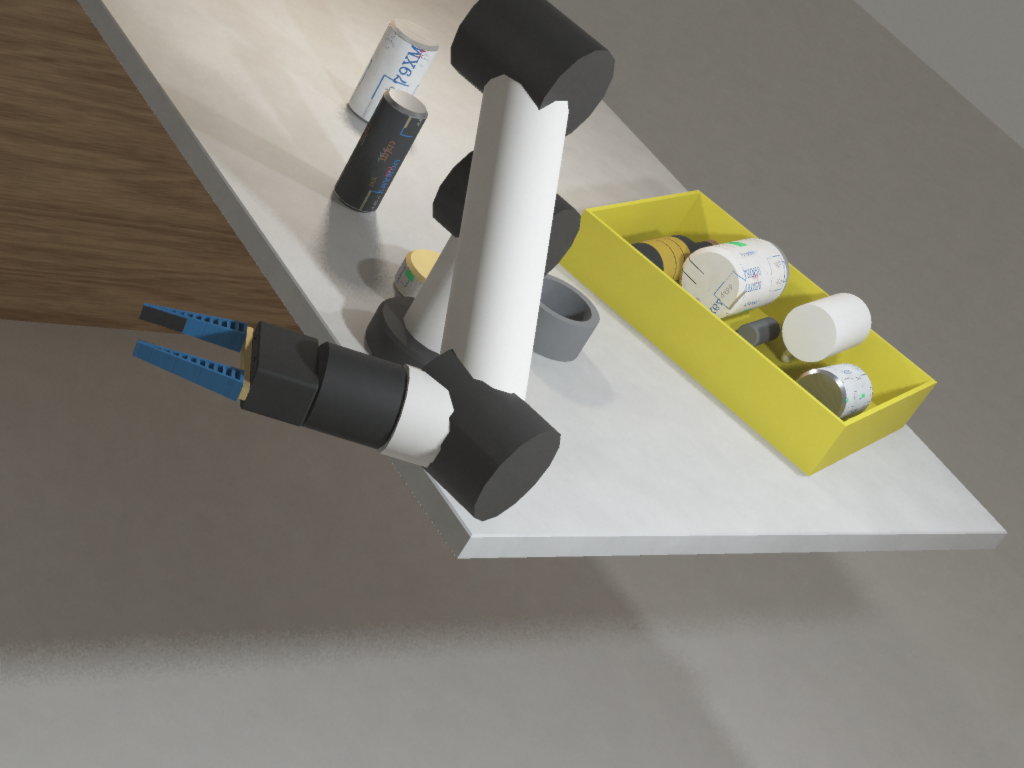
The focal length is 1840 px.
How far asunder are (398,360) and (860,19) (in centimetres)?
600.8

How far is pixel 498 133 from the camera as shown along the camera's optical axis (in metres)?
1.53

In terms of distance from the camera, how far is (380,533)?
2.82 m

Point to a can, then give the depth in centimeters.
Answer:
(839, 388), 209.7 centimeters

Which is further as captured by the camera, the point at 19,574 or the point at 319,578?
the point at 319,578

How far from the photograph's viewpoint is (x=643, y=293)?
83.98 inches

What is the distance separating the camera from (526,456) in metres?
1.45

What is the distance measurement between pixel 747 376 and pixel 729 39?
425.4 centimetres

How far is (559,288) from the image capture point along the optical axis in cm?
202.5

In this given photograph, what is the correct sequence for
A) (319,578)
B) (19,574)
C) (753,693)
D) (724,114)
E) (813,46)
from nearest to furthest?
(19,574)
(319,578)
(753,693)
(724,114)
(813,46)

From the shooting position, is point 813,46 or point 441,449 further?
point 813,46

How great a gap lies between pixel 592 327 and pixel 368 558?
2.938ft

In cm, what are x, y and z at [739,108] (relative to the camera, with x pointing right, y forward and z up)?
(68.9, 557.0, 83.5)

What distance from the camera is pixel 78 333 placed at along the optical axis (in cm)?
284.8

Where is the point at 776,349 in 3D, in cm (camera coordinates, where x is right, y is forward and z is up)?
(33.1, 230.1, 4.3)

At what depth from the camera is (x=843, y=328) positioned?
2.20 metres

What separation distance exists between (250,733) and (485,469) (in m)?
1.02

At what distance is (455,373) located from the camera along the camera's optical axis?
1.46 m
